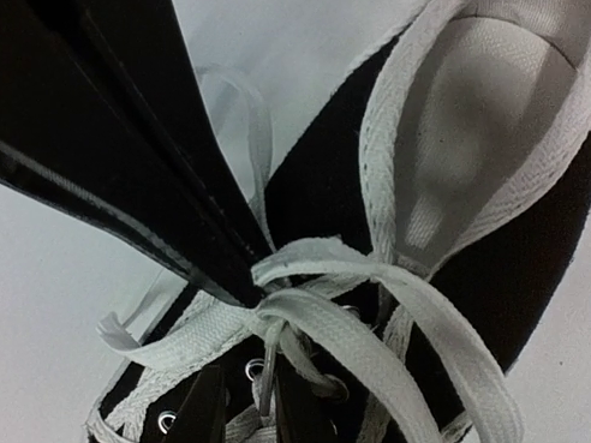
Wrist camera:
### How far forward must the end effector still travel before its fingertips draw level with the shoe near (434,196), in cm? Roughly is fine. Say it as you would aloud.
three centimetres

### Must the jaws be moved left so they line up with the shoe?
no

